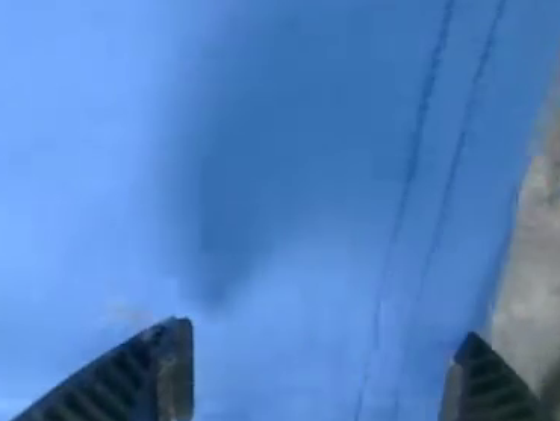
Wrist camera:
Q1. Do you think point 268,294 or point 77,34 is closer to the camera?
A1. point 77,34

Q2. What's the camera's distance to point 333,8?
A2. 10.8 cm

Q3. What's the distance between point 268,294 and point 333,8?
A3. 5.4 cm

